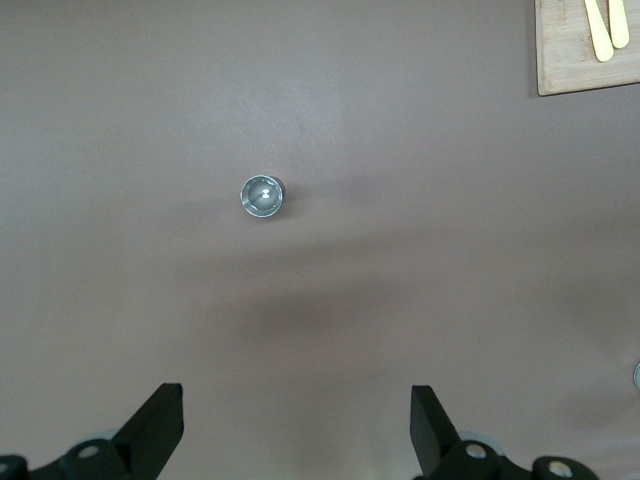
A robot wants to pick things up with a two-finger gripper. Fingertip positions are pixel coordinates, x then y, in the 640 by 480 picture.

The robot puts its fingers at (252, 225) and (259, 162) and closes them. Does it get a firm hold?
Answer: Yes

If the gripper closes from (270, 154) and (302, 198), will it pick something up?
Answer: No

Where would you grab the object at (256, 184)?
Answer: [[243, 174], [277, 217]]

